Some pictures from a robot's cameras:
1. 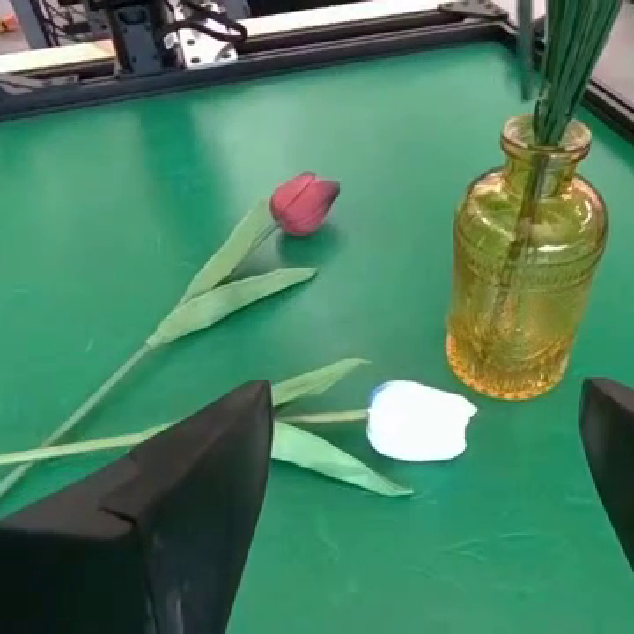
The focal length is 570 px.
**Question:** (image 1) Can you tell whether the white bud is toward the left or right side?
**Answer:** right

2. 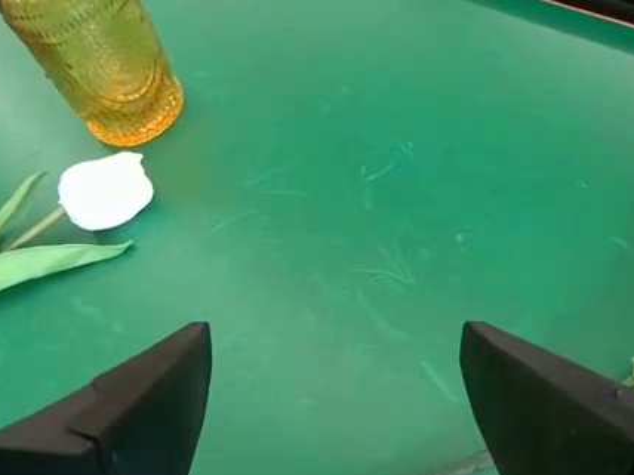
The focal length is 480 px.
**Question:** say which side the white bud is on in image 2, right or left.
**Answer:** left

